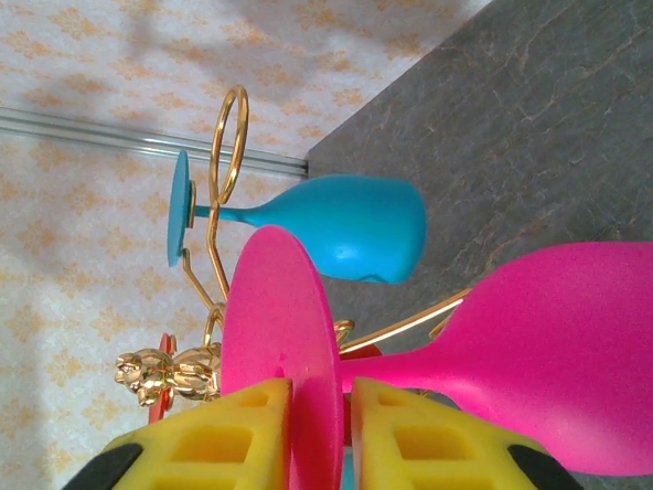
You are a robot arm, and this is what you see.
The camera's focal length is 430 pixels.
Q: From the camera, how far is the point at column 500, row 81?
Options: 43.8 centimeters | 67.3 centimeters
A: 43.8 centimeters
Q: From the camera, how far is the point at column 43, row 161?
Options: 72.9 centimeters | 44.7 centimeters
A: 72.9 centimeters
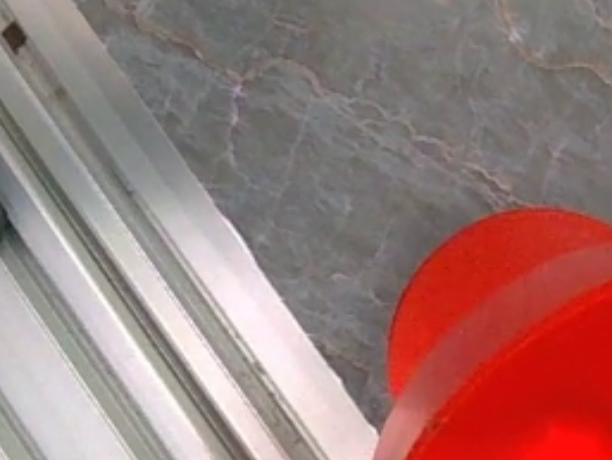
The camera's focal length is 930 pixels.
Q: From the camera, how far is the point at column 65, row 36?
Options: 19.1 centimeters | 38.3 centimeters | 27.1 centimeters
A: 27.1 centimeters
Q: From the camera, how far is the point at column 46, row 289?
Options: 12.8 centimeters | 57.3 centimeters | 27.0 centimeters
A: 27.0 centimeters
